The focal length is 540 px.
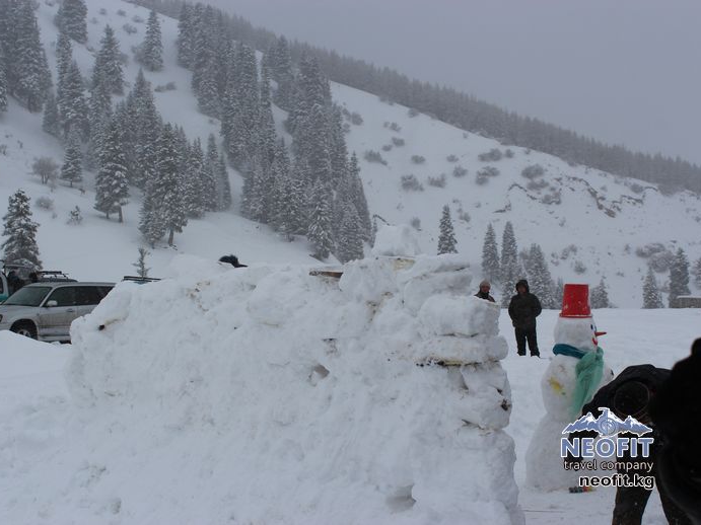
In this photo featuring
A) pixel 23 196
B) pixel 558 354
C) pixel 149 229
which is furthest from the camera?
pixel 149 229

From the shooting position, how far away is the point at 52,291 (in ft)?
45.0

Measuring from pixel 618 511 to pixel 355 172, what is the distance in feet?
240

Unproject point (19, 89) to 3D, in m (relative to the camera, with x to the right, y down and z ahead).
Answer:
(-39.30, -20.56, 63.73)

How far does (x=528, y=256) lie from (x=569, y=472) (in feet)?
206

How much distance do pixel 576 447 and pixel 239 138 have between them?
70.4 metres

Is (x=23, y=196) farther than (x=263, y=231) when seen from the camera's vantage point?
No

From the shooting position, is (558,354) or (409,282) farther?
(558,354)

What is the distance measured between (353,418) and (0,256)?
37105 mm

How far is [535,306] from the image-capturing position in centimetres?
1102

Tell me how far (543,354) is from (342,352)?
10.5 metres

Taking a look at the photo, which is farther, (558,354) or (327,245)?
(327,245)

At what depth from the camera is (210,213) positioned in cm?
5635

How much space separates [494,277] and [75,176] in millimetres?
44085

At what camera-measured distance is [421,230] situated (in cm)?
7058

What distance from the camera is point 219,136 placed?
7467cm

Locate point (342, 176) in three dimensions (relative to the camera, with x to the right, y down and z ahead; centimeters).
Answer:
(-109, -1128, 7162)

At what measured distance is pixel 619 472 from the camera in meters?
3.51

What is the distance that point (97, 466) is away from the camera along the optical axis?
4875 mm

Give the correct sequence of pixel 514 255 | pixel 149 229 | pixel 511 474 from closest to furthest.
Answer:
1. pixel 511 474
2. pixel 149 229
3. pixel 514 255

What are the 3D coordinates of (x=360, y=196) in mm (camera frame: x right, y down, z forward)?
(1304, -8684, 71183)

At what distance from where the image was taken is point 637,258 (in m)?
68.4

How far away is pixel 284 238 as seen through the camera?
54.3m
